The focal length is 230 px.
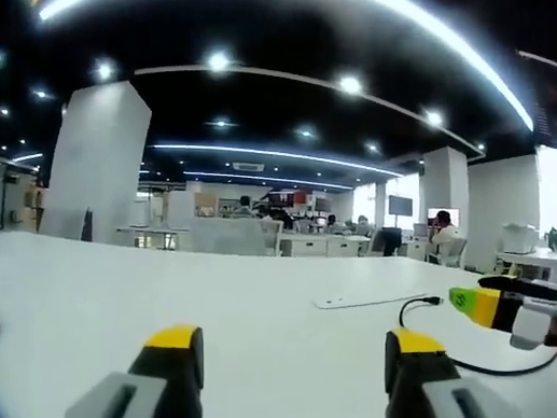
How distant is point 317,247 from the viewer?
245.4 cm

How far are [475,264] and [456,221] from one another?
1.742 meters

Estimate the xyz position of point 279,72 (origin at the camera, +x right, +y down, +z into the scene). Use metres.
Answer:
(-0.005, -1.681, 2.445)

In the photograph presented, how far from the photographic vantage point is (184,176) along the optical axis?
528.9 centimetres

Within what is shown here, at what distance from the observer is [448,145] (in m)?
3.853

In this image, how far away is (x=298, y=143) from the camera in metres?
5.177

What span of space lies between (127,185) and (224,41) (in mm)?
2224

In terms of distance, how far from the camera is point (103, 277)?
425mm

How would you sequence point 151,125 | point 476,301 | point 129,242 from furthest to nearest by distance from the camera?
point 151,125, point 129,242, point 476,301

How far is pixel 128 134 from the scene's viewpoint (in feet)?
7.939

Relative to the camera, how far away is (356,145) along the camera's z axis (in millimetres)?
4989

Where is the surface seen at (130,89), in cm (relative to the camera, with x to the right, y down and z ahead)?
(-190.1, -155.1, 216.7)

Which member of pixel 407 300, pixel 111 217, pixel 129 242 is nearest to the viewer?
pixel 407 300

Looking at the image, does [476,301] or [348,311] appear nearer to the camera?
[476,301]

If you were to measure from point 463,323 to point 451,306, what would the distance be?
10.5 centimetres

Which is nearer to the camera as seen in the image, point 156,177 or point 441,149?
point 441,149

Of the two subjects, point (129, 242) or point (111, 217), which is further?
point (129, 242)

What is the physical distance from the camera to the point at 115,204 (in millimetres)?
2310

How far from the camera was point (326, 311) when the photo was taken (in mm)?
389

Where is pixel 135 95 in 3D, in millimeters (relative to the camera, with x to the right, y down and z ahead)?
(-1923, -1543, 2319)

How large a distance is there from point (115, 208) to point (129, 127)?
107.3 centimetres

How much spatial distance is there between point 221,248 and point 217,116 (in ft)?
11.995

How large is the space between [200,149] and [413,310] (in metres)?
5.340
